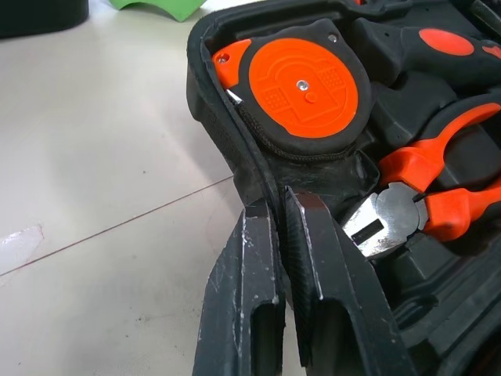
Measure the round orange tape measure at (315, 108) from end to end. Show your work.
Real size ≈ 5.5 cm
Endpoints: (266, 37), (342, 148)
Apparent size = √((342 − 266)² + (148 − 37)²) = 135 px
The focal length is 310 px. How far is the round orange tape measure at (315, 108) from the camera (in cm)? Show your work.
Depth = focal length × real size ÷ apparent size = 310 × 5.5 ÷ 135 = 12.6 cm
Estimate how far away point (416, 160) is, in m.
0.13
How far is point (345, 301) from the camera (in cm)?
5.8
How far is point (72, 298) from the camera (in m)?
0.12
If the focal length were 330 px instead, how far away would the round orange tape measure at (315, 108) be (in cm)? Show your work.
Depth = focal length × real size ÷ apparent size = 330 × 5.5 ÷ 135 = 13.4 cm
